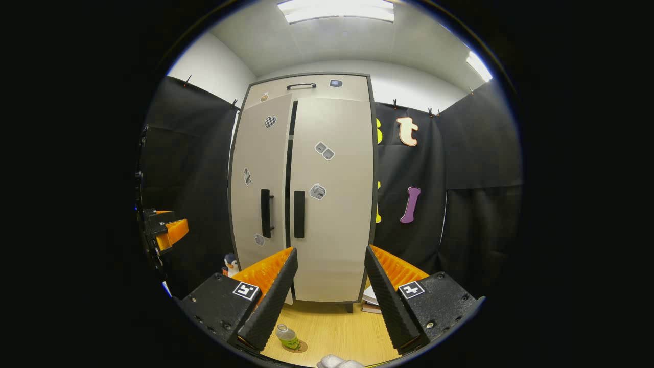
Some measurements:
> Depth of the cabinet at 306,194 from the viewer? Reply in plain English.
In camera coordinates, the cabinet at 306,194 has a depth of 450 mm.
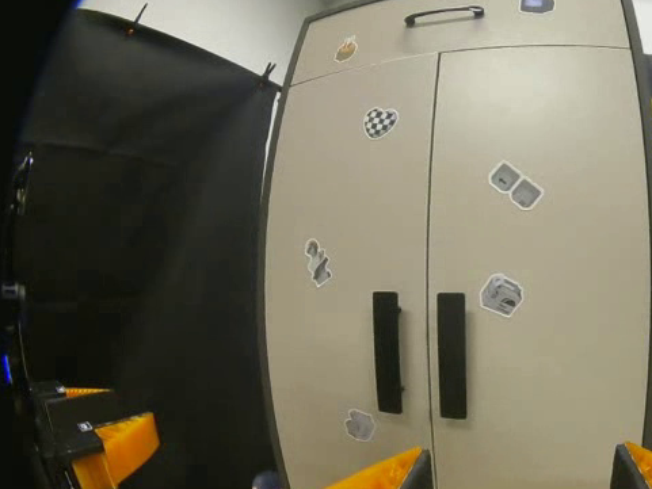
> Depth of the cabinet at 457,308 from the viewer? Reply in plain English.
In camera coordinates, the cabinet at 457,308 has a depth of 408 mm.
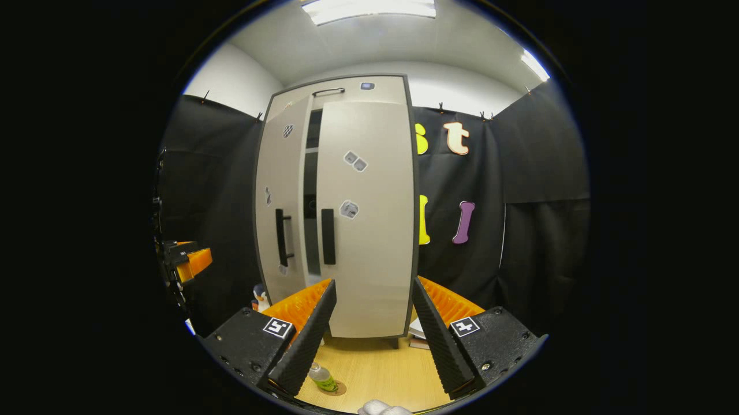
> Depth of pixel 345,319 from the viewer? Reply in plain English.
In camera coordinates, pixel 345,319 has a depth of 477 mm.
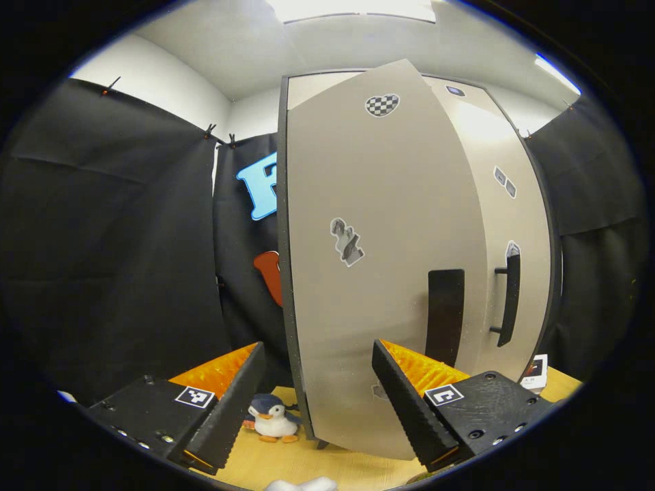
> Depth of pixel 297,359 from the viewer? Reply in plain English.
In camera coordinates, pixel 297,359 has a depth of 325 mm.
